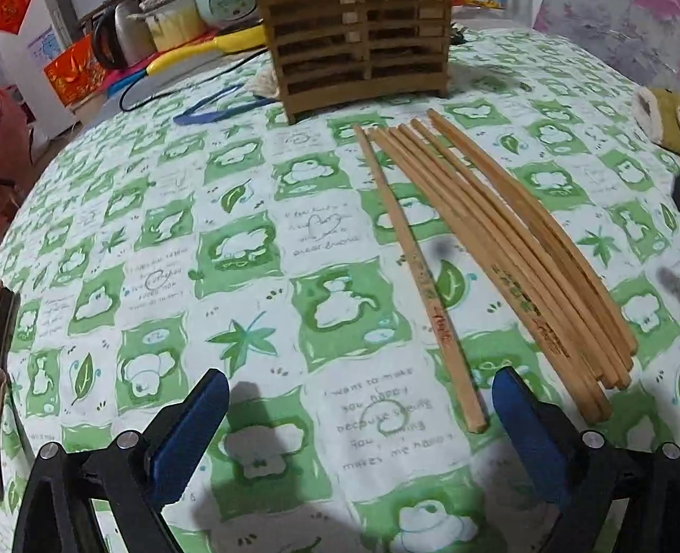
the slatted wooden utensil holder at (x=360, y=31) depth estimate: 18.5 cm
point (x=279, y=475) depth estimate: 9.6 cm
point (x=262, y=173) depth estimate: 19.3 cm
point (x=568, y=220) depth estimate: 14.5 cm
point (x=564, y=309) depth estimate: 11.4 cm
point (x=124, y=247) depth estimate: 17.3 cm
